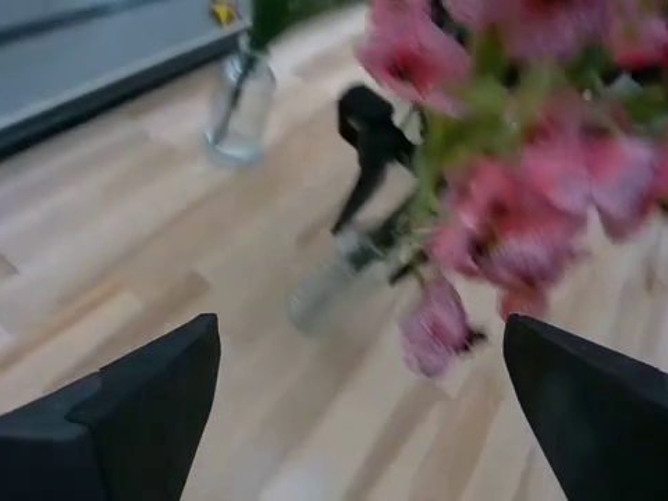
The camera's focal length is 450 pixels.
(1) how much further back is pixel (x=54, y=39) compared to pixel (x=187, y=221)
Give it in centimeters. Digits only.
Solution: 117.1
(2) Tell me the distance between the camera and pixel (x=576, y=311). Give it in centimeters. Digits only.
Solution: 55.5
(3) the depth at pixel (x=253, y=355), in centimeters? Digits only.
Solution: 38.8
(4) Given 20cm, is pixel (x=75, y=192) nearer the camera than that?
Solution: no
(5) Need depth of pixel (x=88, y=451) from the camera. Give it in centimeters. Digits only.
Solution: 5.6
